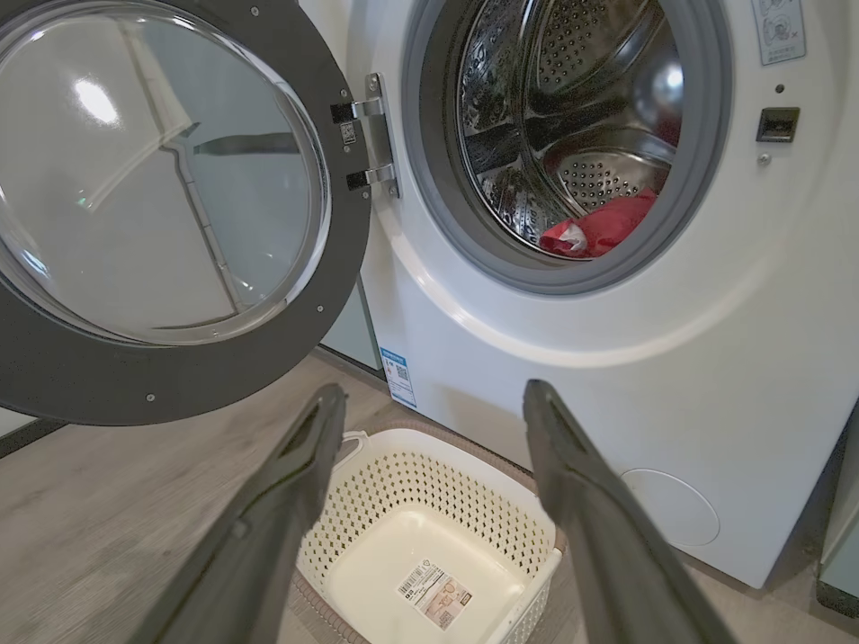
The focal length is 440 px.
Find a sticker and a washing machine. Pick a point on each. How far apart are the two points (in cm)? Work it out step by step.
Sticker: pixel (433, 590), depth ≈ 52.6 cm
Washing machine: pixel (145, 163), depth ≈ 40.5 cm
Gap in the image plane ≈ 54.7 cm
Depth gap = 52.6 - 40.5 = 12.1 cm
Total distance = √(gap in the image plane² + depth gap²) = √(54.7² + 12.1²) = 56.0 cm
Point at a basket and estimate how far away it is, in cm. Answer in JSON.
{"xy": [433, 547], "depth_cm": 57.9}
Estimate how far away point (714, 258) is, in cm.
35.3
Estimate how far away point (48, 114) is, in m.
0.343
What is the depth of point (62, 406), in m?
0.431
